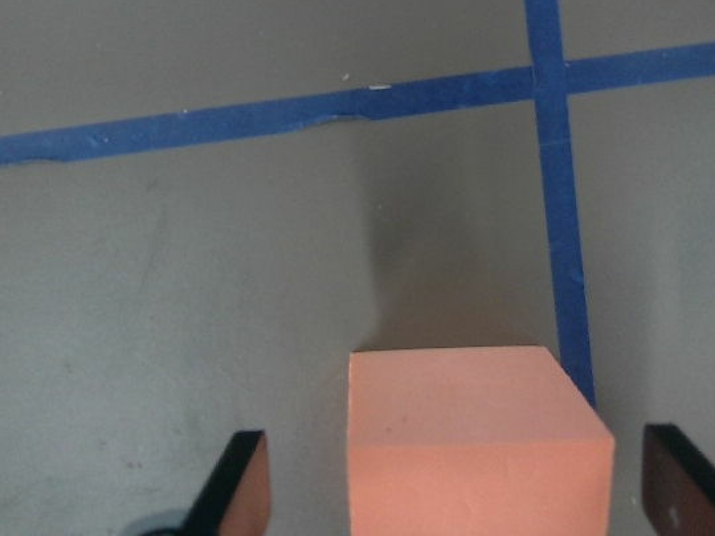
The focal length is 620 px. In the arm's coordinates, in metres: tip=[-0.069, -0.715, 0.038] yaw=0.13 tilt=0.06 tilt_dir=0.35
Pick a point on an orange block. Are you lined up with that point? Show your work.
Orange block: at (474, 442)
Going straight down, the gripper lands at: (451, 441)
Gap right in the image ~ 0.003 m
Gap up in the image ~ 0.012 m
Image right, in the arm's axes = (cos(yaw), sin(yaw)) = (cos(0.13), sin(0.13)) = (0.992, 0.130)
Image up, in the arm's axes = (-sin(yaw), cos(yaw)) = (-0.130, 0.992)
Move = gap right * image right + gap up * image up = 0.003 * (0.992, 0.130) + 0.012 * (-0.130, 0.992) = (0.001, 0.012) m
Target = tip + move = (-0.069, -0.715) + (0.001, 0.012) = (-0.068, -0.703) m
Distance to move = sqrt(0.001**2 + 0.012**2) = 0.012 m
Lined up (within 0.02 m)? 0.012 < 0.02, so yes
